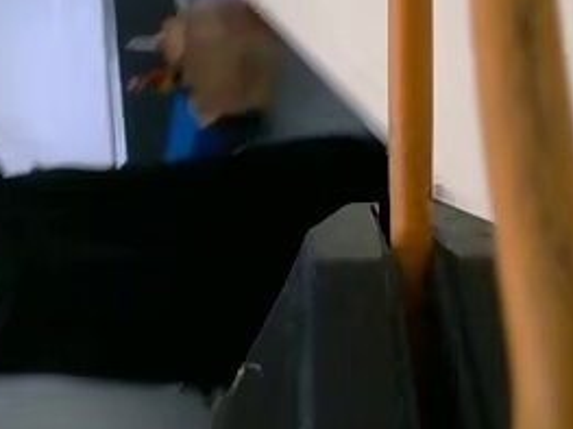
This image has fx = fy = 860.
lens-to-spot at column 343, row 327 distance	6.8 cm
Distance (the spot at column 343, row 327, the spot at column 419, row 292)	1.1 cm
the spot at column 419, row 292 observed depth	7.6 cm
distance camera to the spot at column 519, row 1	5.3 cm
